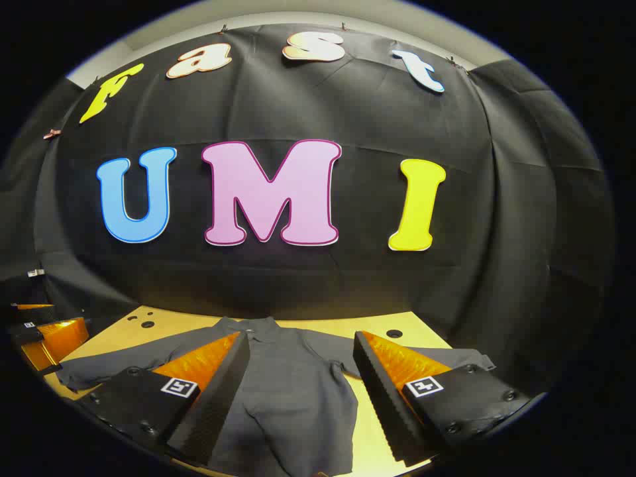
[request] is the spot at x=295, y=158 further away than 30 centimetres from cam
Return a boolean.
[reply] true
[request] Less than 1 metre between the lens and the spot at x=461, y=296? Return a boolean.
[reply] true
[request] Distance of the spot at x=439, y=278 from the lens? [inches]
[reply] around 27.3 inches
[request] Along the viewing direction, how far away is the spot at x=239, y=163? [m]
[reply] around 0.485 metres
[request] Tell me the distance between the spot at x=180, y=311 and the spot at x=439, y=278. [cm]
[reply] around 97.6 centimetres
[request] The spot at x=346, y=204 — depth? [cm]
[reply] around 55.8 centimetres
